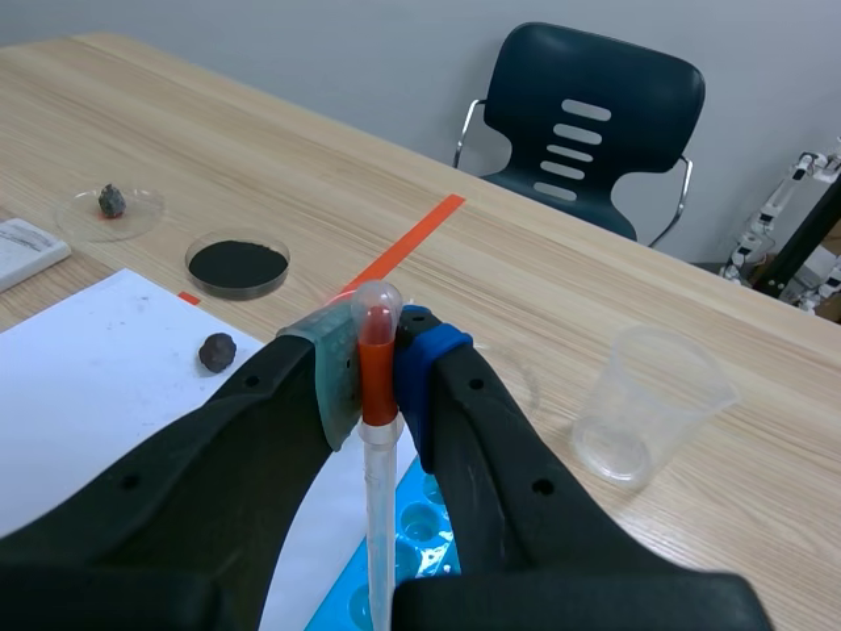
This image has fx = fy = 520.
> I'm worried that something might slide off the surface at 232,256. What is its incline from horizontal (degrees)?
2°
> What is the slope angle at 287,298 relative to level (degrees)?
0°
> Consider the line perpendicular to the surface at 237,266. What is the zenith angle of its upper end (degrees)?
2°
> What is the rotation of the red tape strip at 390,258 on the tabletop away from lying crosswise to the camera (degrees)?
60°
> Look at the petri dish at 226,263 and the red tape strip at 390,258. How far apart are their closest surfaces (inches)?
2.0 inches
